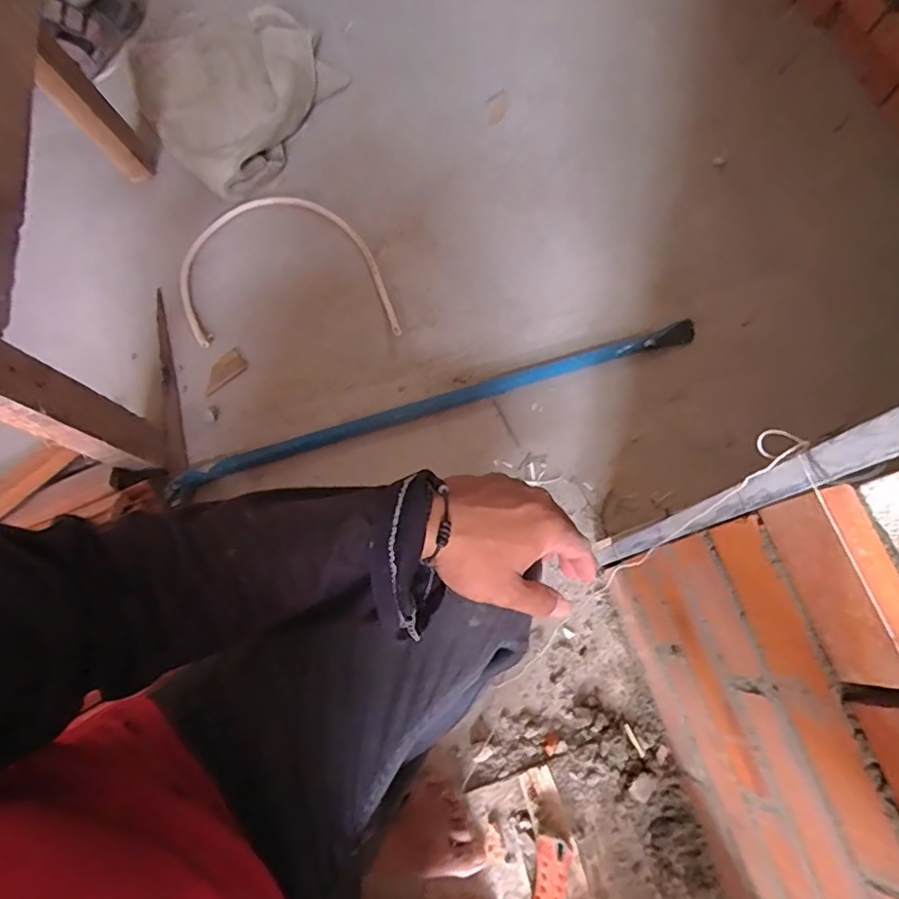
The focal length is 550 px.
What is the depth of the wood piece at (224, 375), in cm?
78.2
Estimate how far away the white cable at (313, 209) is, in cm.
82.9
